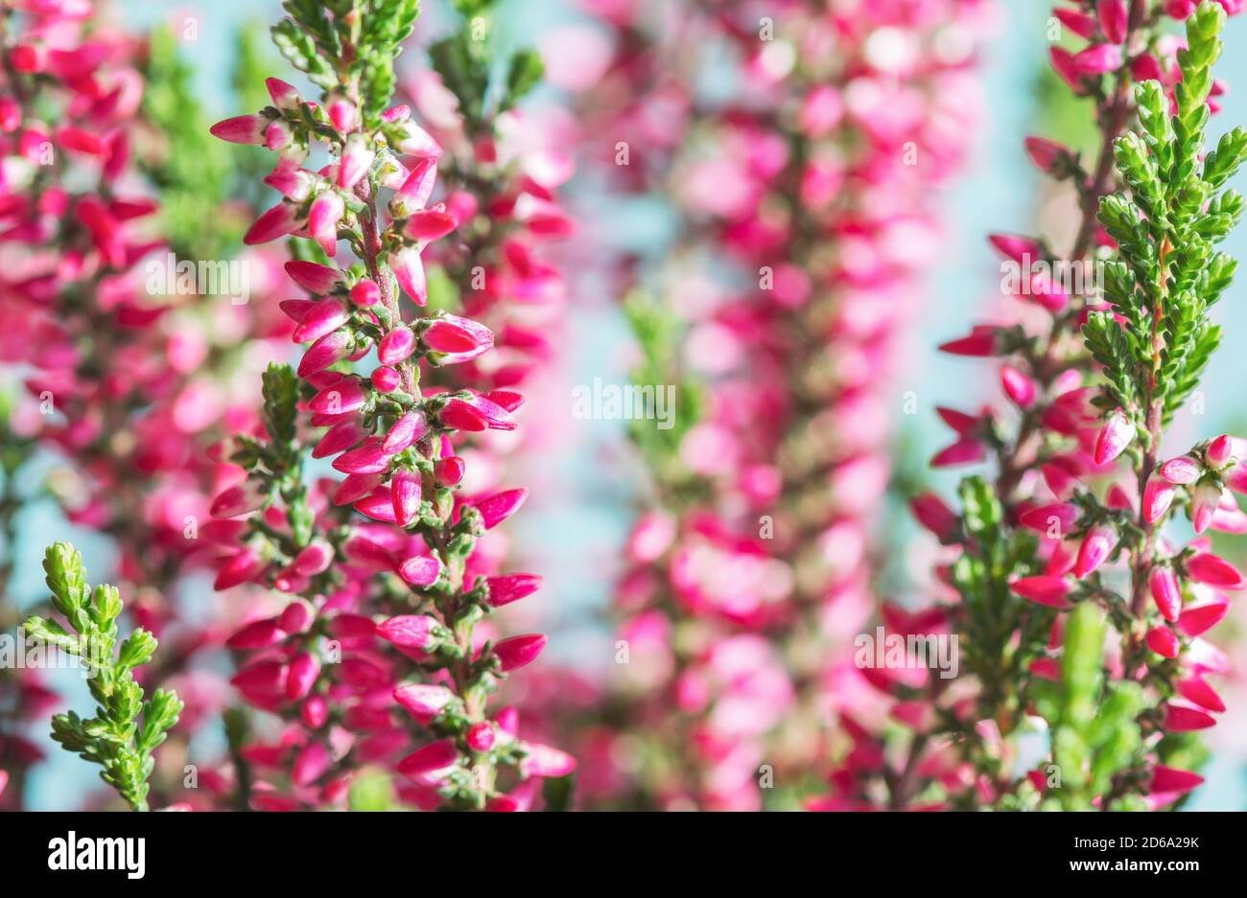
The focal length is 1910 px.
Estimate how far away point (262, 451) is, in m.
0.13
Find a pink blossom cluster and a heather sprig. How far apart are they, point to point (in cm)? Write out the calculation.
Pink blossom cluster: at (388, 467), depth ≈ 11.8 cm
Heather sprig: at (106, 678), depth ≈ 12.4 cm
Offset across the image ≈ 2.3 cm
Depth offset = 12.4 − 11.8 = 0.6 cm
Straight-line distance = √(offset across the image² + depth offset²) = √(2.3² + 0.6²) = 2.4 cm
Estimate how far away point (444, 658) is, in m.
0.13
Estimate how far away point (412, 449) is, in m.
0.12
